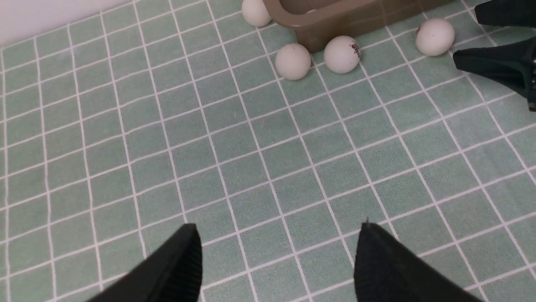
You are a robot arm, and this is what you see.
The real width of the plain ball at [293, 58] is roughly 1.5 in.
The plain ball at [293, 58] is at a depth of 16.0 in.
